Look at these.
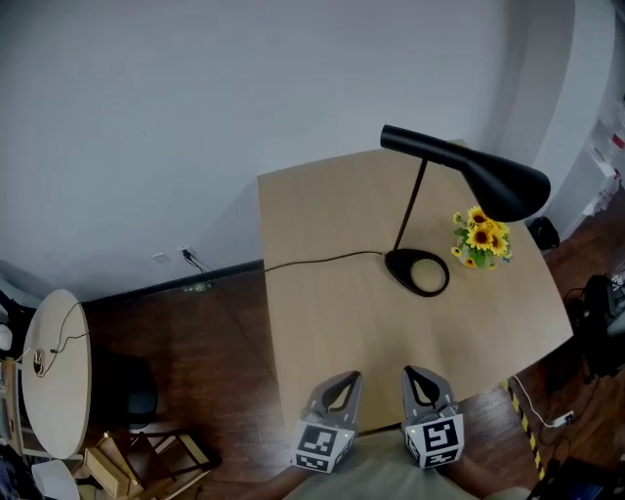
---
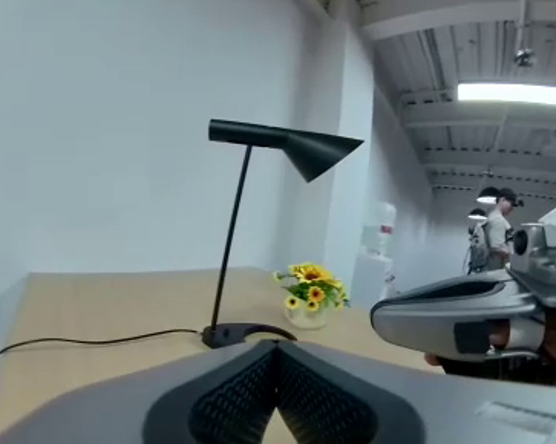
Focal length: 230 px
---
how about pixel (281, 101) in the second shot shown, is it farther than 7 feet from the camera Nope.
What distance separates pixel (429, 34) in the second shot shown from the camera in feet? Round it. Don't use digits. Five feet.
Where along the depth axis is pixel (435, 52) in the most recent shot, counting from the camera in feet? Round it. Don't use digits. Six feet.
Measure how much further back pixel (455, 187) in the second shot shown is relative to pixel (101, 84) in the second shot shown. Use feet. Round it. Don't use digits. Eleven feet.
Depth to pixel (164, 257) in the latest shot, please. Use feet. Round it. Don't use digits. Three feet.
